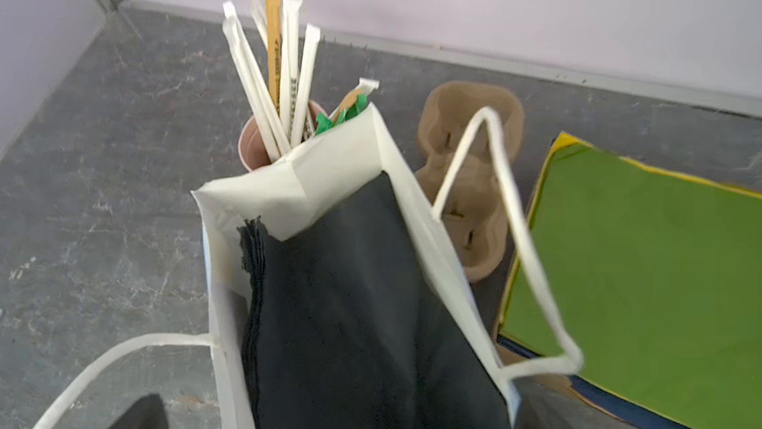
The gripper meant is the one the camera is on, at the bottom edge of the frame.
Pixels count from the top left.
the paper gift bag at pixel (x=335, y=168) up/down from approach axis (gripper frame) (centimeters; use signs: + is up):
-3.3
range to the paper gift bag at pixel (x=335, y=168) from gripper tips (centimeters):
17.7
